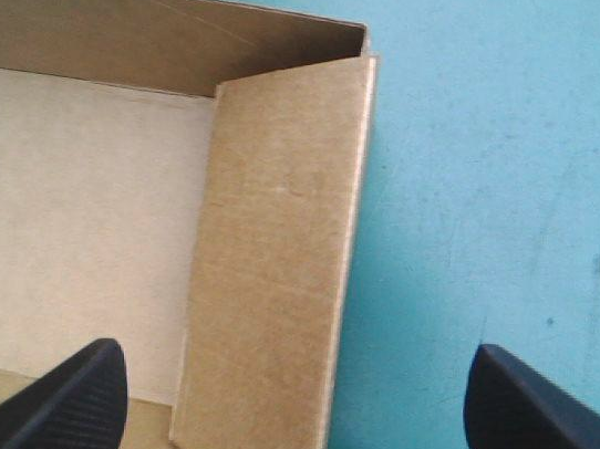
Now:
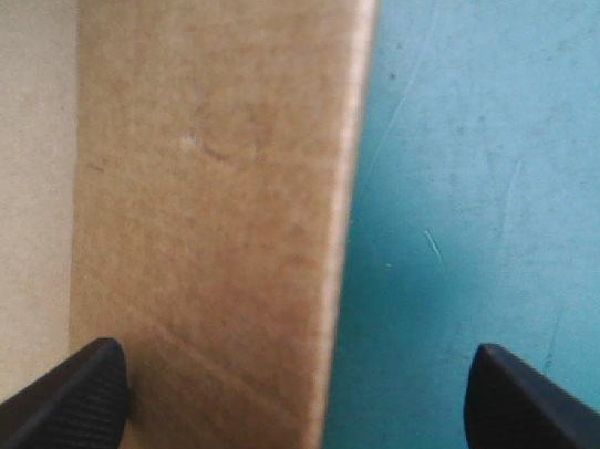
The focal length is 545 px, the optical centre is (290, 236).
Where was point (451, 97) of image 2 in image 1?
[419, 180]
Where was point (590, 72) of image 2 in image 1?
[500, 169]
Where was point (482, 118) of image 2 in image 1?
[437, 193]
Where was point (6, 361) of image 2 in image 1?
[132, 333]
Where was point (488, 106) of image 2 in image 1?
[441, 186]
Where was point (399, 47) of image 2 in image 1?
[388, 150]
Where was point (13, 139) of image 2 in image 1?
[154, 194]
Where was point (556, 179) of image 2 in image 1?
[481, 231]
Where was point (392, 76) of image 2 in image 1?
[383, 167]
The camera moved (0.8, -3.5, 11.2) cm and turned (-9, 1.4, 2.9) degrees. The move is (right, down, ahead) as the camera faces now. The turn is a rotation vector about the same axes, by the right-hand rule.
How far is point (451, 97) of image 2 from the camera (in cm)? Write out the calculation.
Match in image 1: (419, 180)
Lens distortion: small
Without the rotation = (419, 180) rotated by (9, -1.4, -2.9) degrees = (403, 86)
Parallax in x = 403 − 451 = -48 px
Pixels from centre = 403 − 290 = 113 px
Depth = (focal length × move right − pixels from centre × move ahead) / parallax = (545 × 0.8 − 113 × 11.2) / (-48) = (436 − 1265.6) / (-48) = -829.6 / (-48) = 17.3 cm
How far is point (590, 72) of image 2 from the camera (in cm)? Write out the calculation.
Match in image 1: (500, 169)
Lens distortion: small
Without the rotation = (500, 169) rotated by (9, -1.4, -2.9) degrees = (486, 70)
Parallax in x = 486 − 590 = -104 px
Pixels from centre = 486 − 290 = 196 px
Depth = (focal length × move right − pixels from centre × move ahead) / parallax = (545 × 0.8 − 196 × 11.2) / (-104) = (436 − 2195.2) / (-104) = -1759.2 / (-104) = 16.9 cm
